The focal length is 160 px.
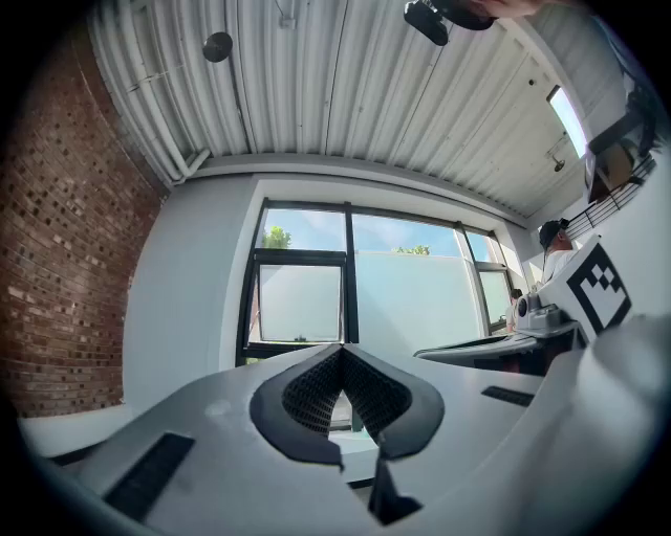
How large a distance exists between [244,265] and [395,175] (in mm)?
1760

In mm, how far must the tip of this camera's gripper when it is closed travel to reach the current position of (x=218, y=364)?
1153

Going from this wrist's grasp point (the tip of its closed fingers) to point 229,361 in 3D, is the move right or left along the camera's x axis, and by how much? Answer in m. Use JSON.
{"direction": "left", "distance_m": 0.785}

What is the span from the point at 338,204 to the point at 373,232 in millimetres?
537

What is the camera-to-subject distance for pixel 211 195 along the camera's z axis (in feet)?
4.080

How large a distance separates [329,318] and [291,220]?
113.0cm

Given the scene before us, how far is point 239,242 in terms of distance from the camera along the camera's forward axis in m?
1.130

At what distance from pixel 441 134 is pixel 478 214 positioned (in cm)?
131.4

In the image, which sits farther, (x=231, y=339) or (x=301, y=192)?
(x=301, y=192)

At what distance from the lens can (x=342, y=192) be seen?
1.614 meters

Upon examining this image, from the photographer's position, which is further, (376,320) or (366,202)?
(366,202)

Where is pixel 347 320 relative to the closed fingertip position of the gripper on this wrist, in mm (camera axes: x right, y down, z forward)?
(71, 392, 1154)

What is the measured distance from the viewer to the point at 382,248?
1.685m

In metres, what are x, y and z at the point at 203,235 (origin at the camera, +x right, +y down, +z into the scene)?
(-1.118, -0.268, 1.079)

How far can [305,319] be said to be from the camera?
4.999 feet

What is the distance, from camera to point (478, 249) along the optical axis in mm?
1935

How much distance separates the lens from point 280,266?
1497 mm

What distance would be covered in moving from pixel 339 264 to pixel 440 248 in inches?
54.93

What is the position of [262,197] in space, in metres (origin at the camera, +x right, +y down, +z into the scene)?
(-0.820, -0.763, 1.552)

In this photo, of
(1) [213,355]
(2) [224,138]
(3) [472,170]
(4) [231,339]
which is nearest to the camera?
(1) [213,355]

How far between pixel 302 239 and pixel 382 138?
131.4 centimetres

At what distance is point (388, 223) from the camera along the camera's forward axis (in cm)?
183.7

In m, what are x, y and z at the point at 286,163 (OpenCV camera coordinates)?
(-0.501, -1.015, 1.354)

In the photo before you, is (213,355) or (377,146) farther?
(377,146)

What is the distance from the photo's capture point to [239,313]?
3.737ft

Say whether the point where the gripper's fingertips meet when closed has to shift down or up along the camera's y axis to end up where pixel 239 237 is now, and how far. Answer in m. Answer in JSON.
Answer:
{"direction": "up", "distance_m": 0.289}

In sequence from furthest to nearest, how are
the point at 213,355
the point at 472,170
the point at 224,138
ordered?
the point at 472,170 > the point at 224,138 > the point at 213,355
